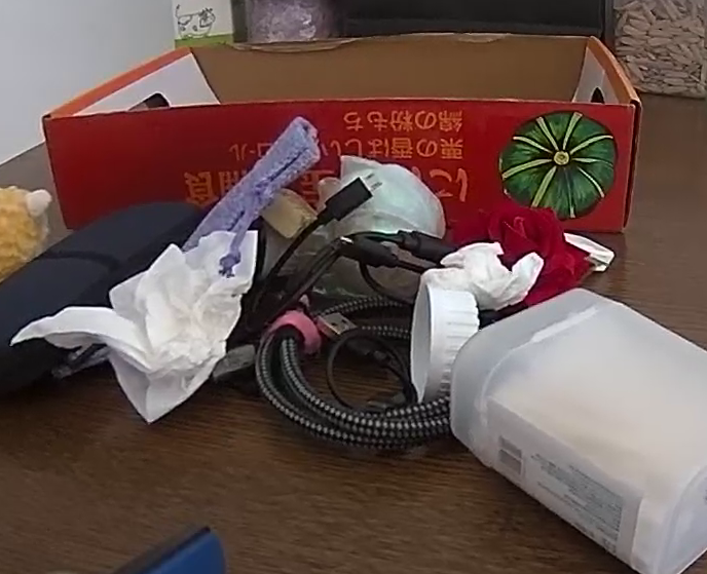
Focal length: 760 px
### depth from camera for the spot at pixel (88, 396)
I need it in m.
0.286 meters

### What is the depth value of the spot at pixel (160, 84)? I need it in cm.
55.0 centimeters

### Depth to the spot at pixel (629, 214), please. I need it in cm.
41.2 centimeters

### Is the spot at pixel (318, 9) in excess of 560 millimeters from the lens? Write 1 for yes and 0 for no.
1

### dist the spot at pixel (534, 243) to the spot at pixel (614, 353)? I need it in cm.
10.5 centimeters

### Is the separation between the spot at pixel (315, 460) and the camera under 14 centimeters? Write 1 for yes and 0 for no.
0

